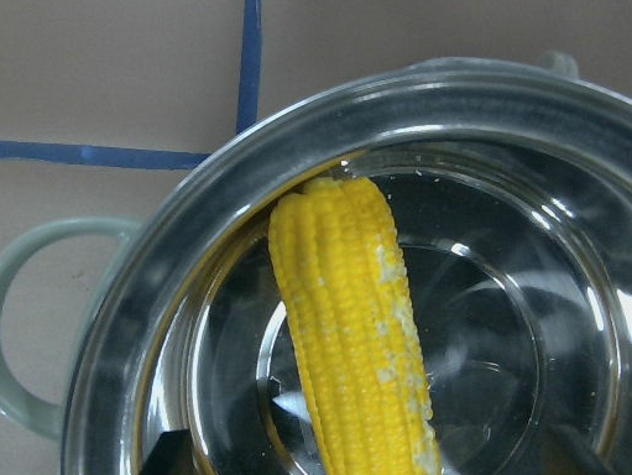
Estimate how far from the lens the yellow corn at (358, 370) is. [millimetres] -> 206 mm
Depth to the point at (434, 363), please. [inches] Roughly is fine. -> 11 in
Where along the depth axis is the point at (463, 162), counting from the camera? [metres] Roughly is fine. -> 0.24 m
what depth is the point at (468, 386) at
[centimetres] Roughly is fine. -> 27 cm
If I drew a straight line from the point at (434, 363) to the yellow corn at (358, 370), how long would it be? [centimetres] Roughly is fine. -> 8 cm
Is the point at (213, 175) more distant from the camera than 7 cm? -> yes
